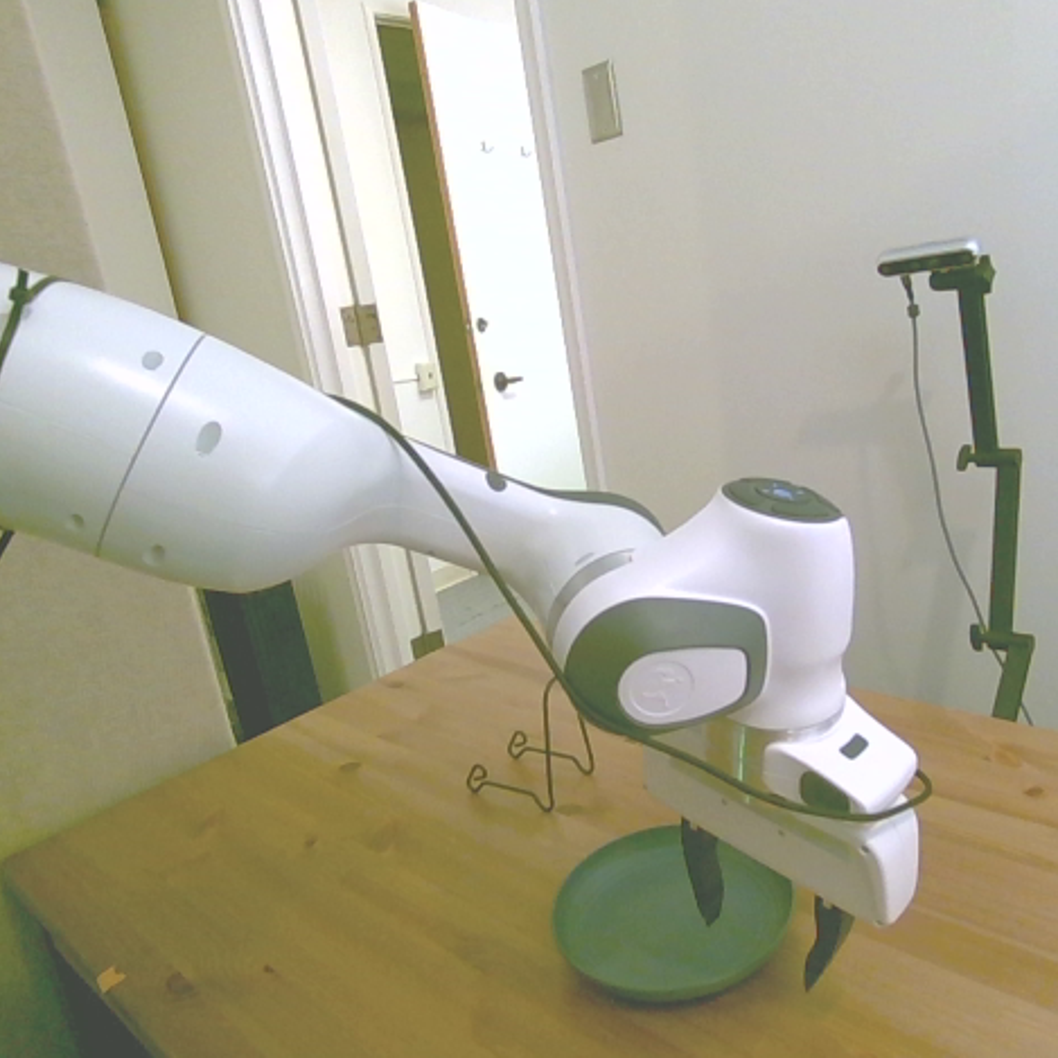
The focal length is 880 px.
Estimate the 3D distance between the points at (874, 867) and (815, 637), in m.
0.140
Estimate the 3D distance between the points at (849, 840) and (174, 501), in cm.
39.9
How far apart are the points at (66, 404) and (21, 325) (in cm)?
3.4
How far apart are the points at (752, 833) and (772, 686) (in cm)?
13.3
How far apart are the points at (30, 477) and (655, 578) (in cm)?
27.3
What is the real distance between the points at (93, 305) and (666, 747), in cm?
41.7
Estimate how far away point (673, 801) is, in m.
0.611
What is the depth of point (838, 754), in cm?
50.2
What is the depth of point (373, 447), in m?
0.438
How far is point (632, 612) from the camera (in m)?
0.442
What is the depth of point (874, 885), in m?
0.507
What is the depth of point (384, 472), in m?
0.456
